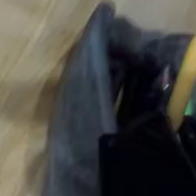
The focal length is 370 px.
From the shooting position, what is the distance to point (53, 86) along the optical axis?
29.6 centimetres

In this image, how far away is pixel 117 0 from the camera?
12.73 inches

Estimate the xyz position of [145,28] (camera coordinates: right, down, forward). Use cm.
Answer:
(4.1, -6.0, 32.1)

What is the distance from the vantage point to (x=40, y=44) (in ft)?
0.991

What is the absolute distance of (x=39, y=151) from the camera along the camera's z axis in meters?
0.283

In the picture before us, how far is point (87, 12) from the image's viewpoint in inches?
12.42

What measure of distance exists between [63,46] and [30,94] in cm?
4.9

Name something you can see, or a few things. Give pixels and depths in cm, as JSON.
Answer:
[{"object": "yellow pen", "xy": [189, 80], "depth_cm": 19.2}]

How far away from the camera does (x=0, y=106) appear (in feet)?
0.937

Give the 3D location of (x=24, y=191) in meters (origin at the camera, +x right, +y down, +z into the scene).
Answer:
(-0.055, 0.070, 0.276)

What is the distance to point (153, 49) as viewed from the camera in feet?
0.896

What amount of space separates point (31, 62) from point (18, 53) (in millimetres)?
13

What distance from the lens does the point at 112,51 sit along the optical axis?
0.930ft
